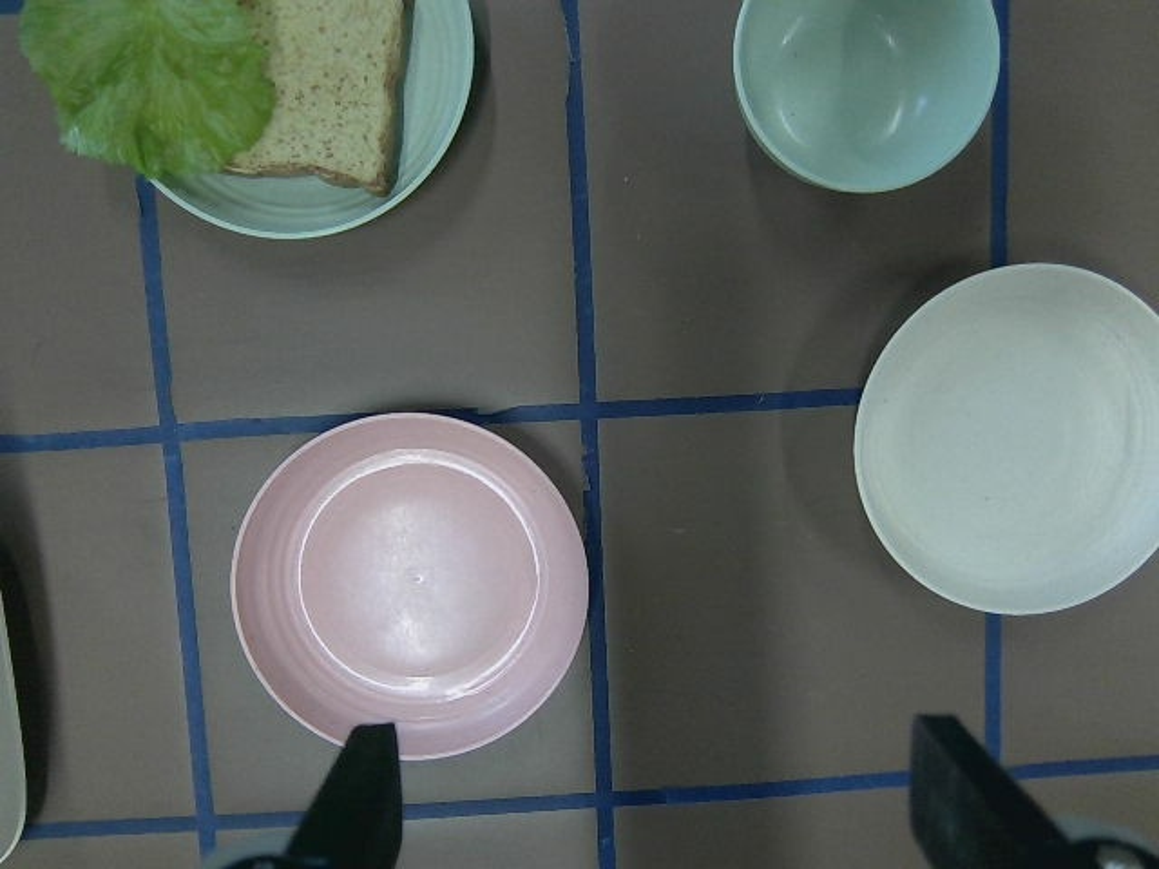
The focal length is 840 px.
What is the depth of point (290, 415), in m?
0.49
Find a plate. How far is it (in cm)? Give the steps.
Pixel: (1007, 433)
Endpoints: (1006, 267), (1006, 612)
Span in the image = 612 - 267 = 345 px
Real span ≈ 19.9 cm
Distance from the camera = focal length · real span / span in the image = 840 · 19.9 / 345 = 48.5 cm
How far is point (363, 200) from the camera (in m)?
0.46
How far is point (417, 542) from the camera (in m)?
0.49
